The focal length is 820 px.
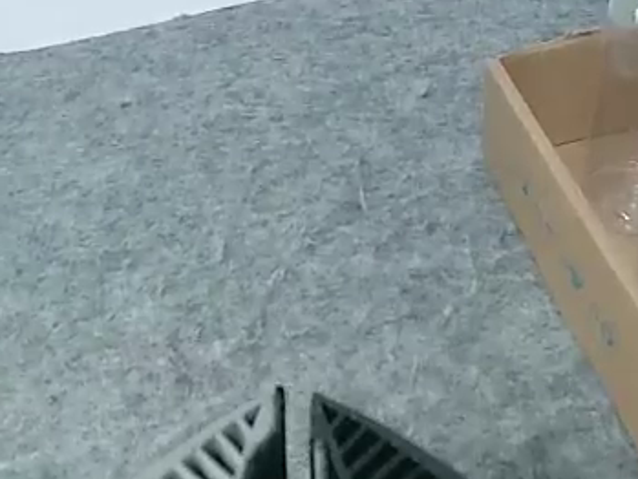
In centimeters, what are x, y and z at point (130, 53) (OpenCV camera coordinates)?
(-10.6, -10.5, 48.1)

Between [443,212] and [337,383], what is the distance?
3.85 inches

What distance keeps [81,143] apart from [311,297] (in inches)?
6.51

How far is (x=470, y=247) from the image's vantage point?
339mm

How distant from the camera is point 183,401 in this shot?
0.304 meters

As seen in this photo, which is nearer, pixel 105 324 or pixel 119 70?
pixel 105 324

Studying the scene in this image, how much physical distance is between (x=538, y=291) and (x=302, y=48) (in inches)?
8.37

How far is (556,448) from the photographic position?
0.268 metres

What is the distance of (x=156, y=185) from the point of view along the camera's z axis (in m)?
0.395

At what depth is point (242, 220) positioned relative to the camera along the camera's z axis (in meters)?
0.369

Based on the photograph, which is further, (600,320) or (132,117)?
(132,117)

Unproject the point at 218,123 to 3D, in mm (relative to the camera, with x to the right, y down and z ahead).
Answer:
(-50, -58, 422)

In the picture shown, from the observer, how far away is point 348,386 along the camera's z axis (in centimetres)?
29.7

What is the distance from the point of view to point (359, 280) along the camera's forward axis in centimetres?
33.4

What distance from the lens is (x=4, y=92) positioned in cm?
46.6

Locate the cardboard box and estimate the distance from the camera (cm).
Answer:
(591, 311), 27.9 cm

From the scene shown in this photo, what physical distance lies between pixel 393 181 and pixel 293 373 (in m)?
0.111
